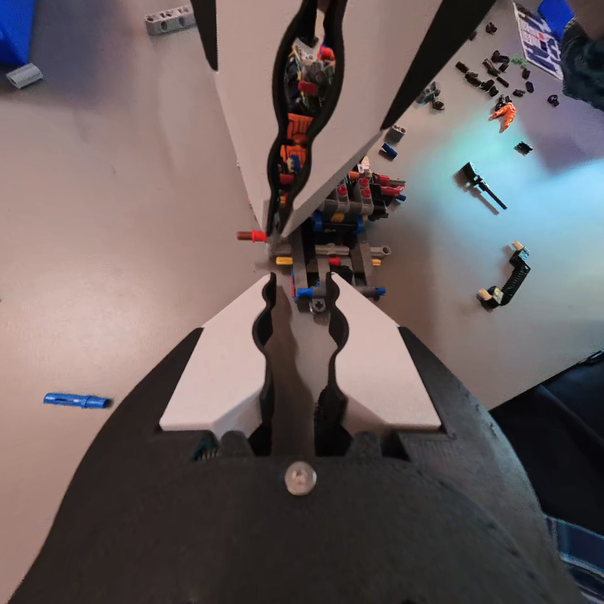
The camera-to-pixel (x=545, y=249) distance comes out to 25.2 cm.
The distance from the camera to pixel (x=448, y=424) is 6.2 cm.
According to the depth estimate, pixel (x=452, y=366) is 18.3 cm from the camera.
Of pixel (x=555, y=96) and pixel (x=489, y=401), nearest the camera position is pixel (x=489, y=401).
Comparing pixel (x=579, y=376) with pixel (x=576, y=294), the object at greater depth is pixel (x=576, y=294).
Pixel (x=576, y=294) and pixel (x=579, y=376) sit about 9.8 cm from each other.
